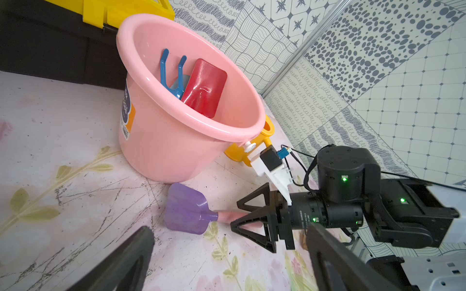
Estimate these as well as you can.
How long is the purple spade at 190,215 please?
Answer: Around 9.2 cm.
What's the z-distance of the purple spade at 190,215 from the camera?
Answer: Around 26.6 cm.
